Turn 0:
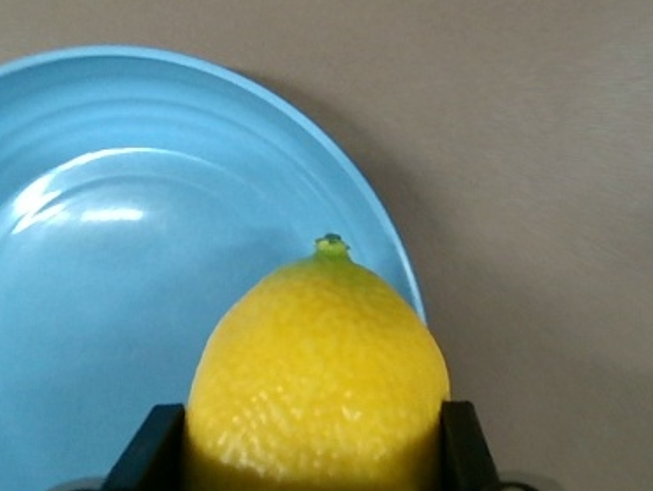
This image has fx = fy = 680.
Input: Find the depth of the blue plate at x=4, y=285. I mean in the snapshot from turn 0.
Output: 228 millimetres
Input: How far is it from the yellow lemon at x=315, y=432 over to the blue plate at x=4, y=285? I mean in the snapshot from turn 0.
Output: 145 millimetres
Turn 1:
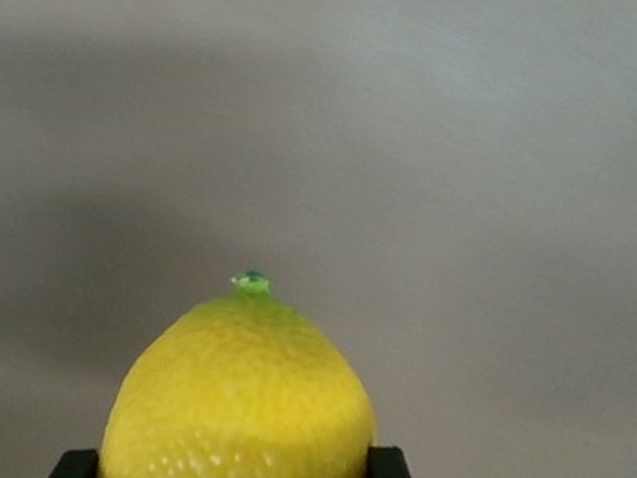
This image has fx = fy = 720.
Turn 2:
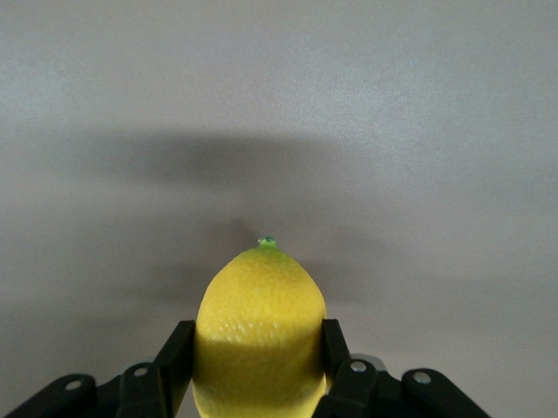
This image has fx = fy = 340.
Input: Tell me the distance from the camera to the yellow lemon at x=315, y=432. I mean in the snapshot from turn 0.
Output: 129 millimetres
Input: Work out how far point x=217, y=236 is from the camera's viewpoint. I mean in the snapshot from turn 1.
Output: 314 millimetres
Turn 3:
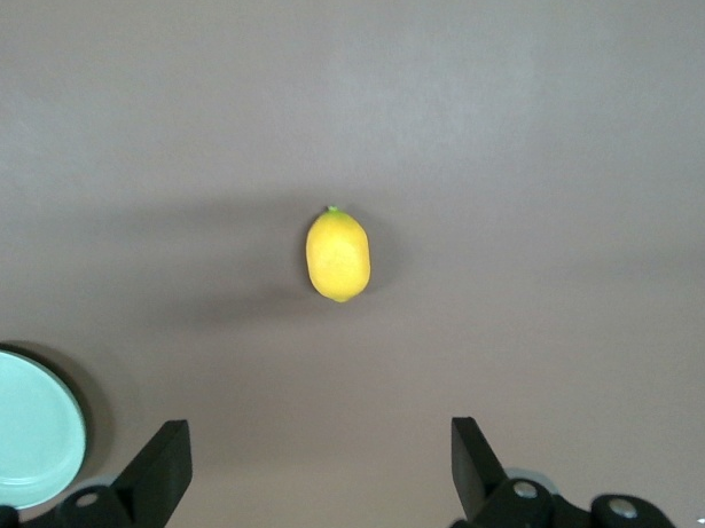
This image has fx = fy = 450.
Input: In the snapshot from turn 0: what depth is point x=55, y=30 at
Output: 230 millimetres
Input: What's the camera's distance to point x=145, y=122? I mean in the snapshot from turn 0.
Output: 211 millimetres
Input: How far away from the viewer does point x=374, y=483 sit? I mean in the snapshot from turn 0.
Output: 129 millimetres
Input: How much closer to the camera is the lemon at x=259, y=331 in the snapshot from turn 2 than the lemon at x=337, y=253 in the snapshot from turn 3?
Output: 271 millimetres
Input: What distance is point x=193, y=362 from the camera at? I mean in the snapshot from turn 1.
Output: 151 millimetres
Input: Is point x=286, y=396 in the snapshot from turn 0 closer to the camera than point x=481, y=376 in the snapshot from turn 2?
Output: Yes
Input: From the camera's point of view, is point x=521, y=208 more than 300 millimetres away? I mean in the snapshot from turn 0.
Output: No
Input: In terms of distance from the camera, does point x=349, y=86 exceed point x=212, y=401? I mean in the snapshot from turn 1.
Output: Yes
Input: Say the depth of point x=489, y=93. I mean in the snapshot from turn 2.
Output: 199 millimetres
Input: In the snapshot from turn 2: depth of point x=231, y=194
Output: 223 millimetres
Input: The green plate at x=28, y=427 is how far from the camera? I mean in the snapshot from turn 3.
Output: 501 millimetres
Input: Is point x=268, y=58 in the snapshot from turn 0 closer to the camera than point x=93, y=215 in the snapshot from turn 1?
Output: Yes
